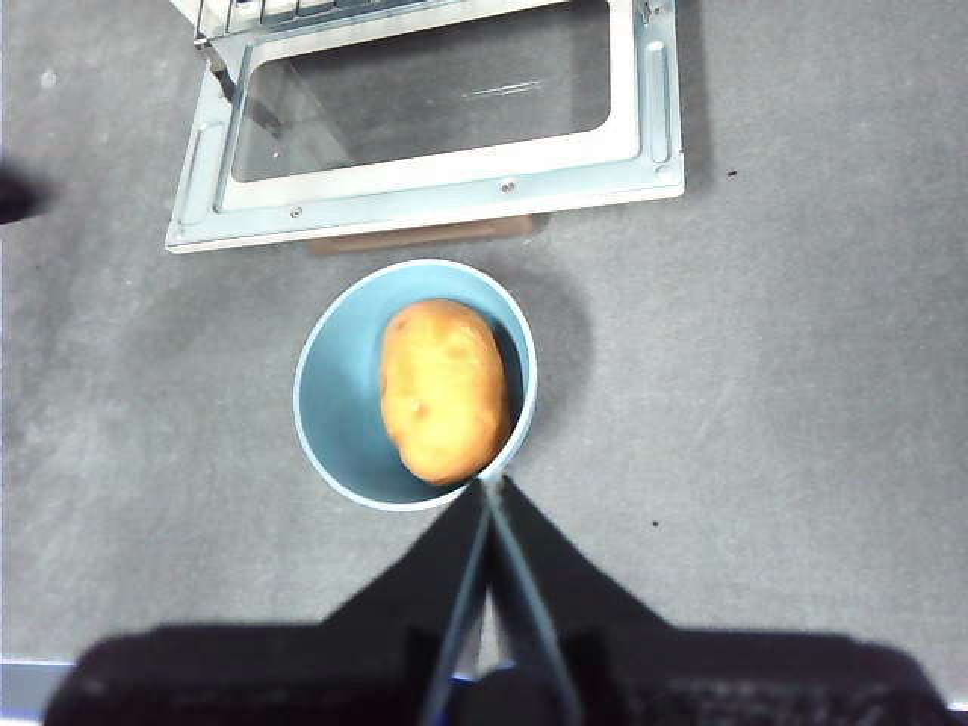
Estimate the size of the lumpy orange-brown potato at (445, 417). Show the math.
Physical span: about 8.8 cm
Opposite edges: (445, 301), (445, 483)
Span in the image = 483 - 301 = 182 px
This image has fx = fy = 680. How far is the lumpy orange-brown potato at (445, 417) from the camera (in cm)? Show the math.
Distance from the camera = focal length * physical span / span in the image = 680 * 8.8 / 182 = 32.9 cm
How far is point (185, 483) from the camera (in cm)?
39.6
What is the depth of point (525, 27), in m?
0.426
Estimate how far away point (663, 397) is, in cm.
33.9
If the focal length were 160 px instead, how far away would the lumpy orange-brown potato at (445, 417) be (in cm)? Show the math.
Distance from the camera = focal length * physical span / span in the image = 160 * 8.8 / 182 = 7.7 cm
